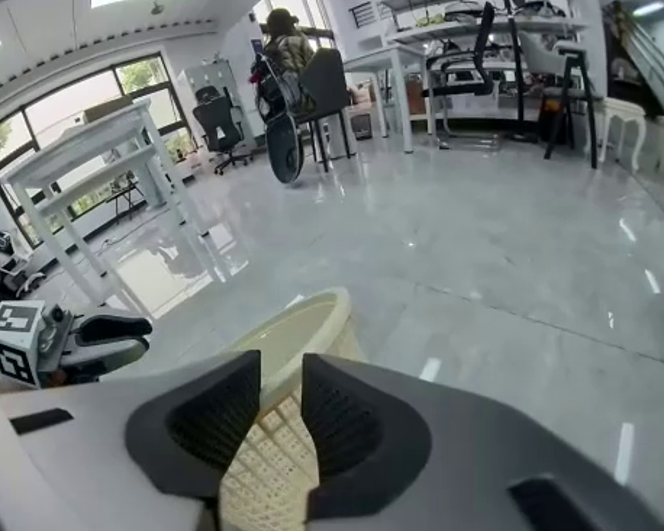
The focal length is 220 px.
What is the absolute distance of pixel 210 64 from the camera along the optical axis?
2.515m

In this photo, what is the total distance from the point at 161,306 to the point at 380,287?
2.599ft

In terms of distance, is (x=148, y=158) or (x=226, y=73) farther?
(x=226, y=73)

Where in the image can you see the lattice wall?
(267, 459)

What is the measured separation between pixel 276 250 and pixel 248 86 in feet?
13.951

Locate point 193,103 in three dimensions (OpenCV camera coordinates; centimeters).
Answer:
(-225.1, -279.5, 267.4)

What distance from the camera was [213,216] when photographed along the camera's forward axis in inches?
53.44

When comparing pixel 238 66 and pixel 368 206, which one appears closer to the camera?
pixel 368 206

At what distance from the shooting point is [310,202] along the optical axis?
45.83 inches

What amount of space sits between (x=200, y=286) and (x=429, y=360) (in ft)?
2.560

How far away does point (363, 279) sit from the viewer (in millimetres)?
637

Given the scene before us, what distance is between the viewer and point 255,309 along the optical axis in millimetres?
610

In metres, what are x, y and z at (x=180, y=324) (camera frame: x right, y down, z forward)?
(-0.488, 0.205, 0.601)

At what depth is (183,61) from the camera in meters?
2.433

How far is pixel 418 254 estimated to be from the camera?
674mm

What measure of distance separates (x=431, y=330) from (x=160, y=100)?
5017 millimetres

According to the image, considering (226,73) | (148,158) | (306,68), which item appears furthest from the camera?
(226,73)

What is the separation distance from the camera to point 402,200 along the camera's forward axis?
3.175 feet
